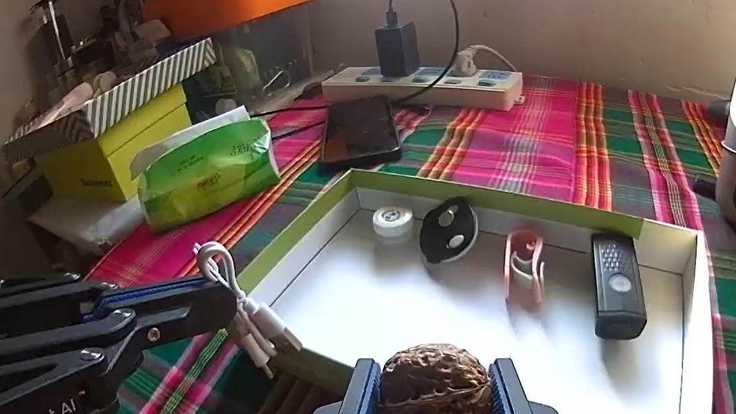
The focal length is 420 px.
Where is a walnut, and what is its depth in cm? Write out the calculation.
Position in the image: (434, 387)
Edge pixels: (380, 393), (490, 400)
Span in pixels = sqrt((490 - 380)**2 + (400 - 393)**2) = 110 px
Actual span ~ 2.9 cm
Depth = focal length * actual span / span in pixels = 420 * 2.9 / 110 = 11.1 cm
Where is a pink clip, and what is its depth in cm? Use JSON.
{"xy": [525, 265], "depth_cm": 23.7}
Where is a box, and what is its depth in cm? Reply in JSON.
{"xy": [87, 170], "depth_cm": 38.2}
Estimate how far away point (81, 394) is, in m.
0.078
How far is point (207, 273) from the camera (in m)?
0.148
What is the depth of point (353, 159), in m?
0.366
